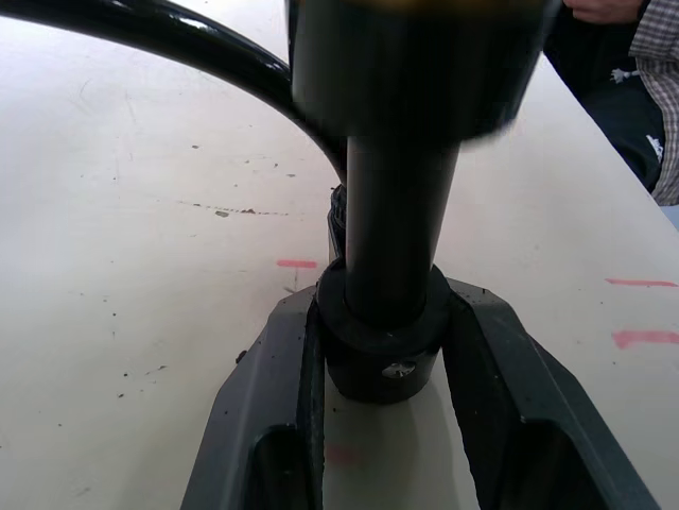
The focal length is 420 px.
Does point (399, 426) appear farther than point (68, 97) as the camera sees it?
No

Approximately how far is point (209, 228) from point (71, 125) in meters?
0.081

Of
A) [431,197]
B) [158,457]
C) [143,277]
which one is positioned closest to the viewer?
[431,197]

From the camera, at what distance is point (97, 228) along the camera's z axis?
0.407 ft

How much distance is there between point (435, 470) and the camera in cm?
8.7

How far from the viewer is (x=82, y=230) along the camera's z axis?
0.124 meters

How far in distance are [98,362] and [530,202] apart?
14.0 centimetres

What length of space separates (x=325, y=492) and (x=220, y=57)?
0.081 metres

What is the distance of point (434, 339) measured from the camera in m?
0.076

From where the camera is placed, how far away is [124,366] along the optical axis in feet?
0.317

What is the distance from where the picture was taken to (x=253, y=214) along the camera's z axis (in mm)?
132

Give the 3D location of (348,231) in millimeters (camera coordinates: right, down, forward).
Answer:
(1, -4, 71)

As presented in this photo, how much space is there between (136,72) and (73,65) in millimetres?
29

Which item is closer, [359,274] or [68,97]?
[359,274]

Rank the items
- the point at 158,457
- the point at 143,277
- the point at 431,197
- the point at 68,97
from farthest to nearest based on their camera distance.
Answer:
the point at 68,97, the point at 143,277, the point at 158,457, the point at 431,197

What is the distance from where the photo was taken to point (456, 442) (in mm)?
90

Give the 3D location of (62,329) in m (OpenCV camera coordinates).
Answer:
(-0.069, 0.018, 0.102)

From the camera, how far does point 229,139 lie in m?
0.157

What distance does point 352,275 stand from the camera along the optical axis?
0.075 m

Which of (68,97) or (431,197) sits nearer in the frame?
(431,197)

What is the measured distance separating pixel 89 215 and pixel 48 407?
0.200 ft

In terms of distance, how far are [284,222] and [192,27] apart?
73mm

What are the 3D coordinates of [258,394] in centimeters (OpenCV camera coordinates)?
(-1.2, 2.0, 6.1)
